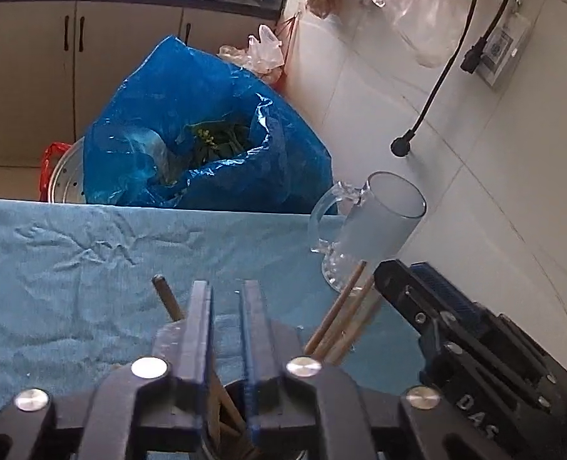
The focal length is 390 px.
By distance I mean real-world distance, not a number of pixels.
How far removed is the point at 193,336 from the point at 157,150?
654 millimetres

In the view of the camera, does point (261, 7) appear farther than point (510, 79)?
Yes

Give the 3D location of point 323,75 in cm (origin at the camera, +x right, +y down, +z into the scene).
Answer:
(11.4, -39.9, 94.4)

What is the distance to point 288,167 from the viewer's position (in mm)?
656

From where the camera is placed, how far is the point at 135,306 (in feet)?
1.277

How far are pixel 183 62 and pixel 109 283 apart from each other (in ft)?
1.386

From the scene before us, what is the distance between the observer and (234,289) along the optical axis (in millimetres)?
452

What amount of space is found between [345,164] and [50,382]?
0.739 m

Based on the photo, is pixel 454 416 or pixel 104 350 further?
pixel 104 350

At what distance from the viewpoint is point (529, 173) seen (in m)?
0.438

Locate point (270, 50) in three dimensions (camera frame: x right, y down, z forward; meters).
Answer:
(-0.029, -0.523, 1.041)

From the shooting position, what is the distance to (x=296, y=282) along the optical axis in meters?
0.488

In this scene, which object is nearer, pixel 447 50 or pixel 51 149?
pixel 447 50

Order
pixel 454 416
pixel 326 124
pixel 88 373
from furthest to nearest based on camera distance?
pixel 326 124, pixel 88 373, pixel 454 416

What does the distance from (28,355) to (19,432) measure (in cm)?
33.7

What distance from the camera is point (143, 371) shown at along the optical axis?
7.2cm

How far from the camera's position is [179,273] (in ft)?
1.445

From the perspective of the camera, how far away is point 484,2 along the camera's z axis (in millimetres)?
449

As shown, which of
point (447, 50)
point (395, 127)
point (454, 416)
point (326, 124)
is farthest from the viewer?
point (326, 124)

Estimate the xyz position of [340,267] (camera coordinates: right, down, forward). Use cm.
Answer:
(7.3, 4.8, 48.6)

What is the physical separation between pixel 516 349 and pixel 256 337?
0.164 m

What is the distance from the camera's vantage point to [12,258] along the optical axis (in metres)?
0.364

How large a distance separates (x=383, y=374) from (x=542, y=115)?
38.5 cm
